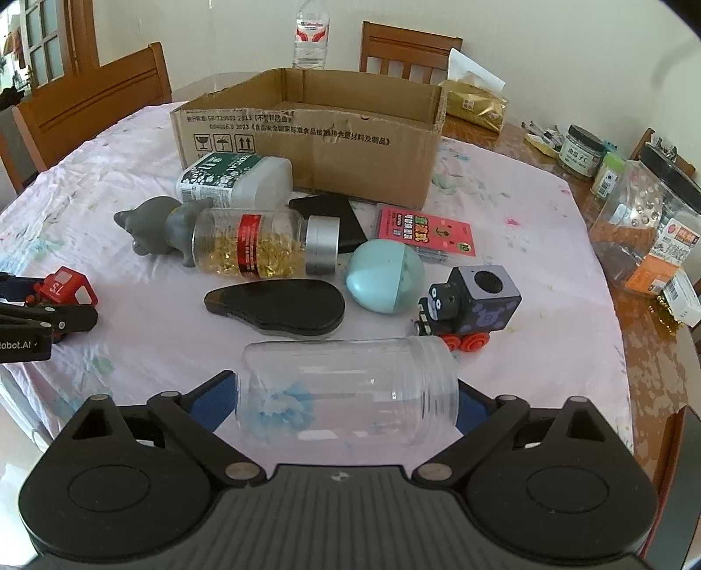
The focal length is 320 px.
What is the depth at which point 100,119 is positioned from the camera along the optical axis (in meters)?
0.466

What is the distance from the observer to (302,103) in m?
0.435

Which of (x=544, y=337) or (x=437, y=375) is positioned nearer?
(x=437, y=375)

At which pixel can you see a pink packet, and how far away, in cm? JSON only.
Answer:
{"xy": [425, 228], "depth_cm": 24.8}

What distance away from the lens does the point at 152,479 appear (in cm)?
4.8

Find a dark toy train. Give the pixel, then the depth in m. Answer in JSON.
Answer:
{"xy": [473, 302], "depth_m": 0.154}

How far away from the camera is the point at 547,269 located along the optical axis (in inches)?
9.65

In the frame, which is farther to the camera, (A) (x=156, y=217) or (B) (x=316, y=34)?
(B) (x=316, y=34)

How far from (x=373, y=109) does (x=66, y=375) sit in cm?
47.8

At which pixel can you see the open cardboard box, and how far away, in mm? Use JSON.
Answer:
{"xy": [316, 131], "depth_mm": 234}

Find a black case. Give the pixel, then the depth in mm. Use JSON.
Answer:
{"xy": [280, 307], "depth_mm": 190}

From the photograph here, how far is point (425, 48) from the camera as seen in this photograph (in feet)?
3.038

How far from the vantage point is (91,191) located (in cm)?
28.2

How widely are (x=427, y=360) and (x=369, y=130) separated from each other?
0.183 metres

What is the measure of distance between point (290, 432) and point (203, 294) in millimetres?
128

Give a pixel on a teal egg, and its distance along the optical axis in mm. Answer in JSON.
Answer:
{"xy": [386, 283], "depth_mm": 194}

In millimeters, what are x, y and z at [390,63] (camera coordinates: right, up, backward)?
(198, 920, -1018)

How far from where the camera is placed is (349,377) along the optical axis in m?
0.114

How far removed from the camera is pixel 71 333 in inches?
6.84

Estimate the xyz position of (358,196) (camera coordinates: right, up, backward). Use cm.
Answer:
(1.7, 8.9, -27.1)

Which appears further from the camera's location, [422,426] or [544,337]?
[544,337]

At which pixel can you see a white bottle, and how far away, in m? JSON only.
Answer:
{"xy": [236, 175], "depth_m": 0.226}

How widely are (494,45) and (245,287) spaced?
4.427 feet
